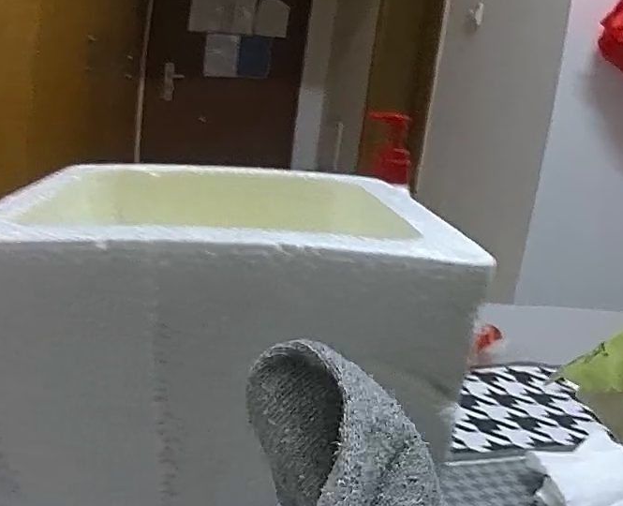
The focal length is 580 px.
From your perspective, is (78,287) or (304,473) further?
(78,287)

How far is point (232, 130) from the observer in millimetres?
3853

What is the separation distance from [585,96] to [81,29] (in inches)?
59.05

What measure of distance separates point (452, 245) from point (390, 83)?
2.80 meters

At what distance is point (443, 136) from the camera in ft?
6.66

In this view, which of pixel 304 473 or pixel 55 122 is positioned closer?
pixel 304 473

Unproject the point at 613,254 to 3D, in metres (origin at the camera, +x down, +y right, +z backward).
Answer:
(-0.033, 0.875, -1.536)

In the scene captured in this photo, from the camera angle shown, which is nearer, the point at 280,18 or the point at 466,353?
the point at 466,353

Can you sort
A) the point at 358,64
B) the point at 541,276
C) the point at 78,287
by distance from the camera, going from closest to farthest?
the point at 78,287 < the point at 541,276 < the point at 358,64

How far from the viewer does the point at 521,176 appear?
1526 millimetres

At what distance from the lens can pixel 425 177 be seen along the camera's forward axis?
2171mm

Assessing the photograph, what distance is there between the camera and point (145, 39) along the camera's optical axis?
355.5 centimetres

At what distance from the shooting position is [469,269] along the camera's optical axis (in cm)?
17.3

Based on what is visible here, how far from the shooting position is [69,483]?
176 millimetres

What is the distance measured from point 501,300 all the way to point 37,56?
54.99 inches

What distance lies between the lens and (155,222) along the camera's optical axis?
31.3 centimetres

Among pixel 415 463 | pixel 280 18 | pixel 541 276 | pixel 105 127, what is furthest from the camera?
pixel 280 18

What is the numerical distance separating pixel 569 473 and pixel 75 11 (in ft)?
5.79

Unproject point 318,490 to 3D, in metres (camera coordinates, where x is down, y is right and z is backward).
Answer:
(0.043, 0.001, -0.099)

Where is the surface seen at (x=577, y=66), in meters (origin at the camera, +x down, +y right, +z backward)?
(-0.528, 0.671, -1.356)

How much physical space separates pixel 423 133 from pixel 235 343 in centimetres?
215.9

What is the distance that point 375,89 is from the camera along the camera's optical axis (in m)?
2.85

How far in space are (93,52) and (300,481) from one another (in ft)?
7.07
